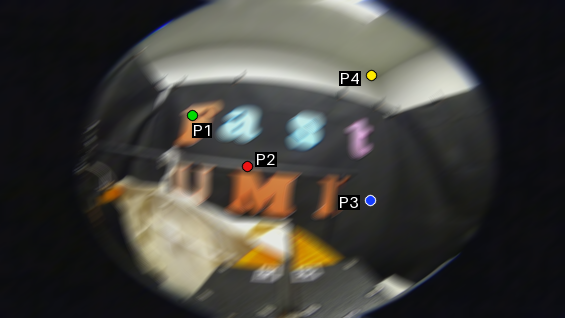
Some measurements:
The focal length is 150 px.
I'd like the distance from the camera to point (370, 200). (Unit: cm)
85.3 centimeters.
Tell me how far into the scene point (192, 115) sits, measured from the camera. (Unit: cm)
80.6 centimeters.
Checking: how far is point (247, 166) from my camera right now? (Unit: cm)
28.3 centimeters.
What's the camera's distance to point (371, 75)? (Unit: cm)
149.0 centimeters.
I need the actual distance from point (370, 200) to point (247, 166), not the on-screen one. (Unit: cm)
95.7 centimeters.
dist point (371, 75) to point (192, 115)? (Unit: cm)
246.2 centimeters.
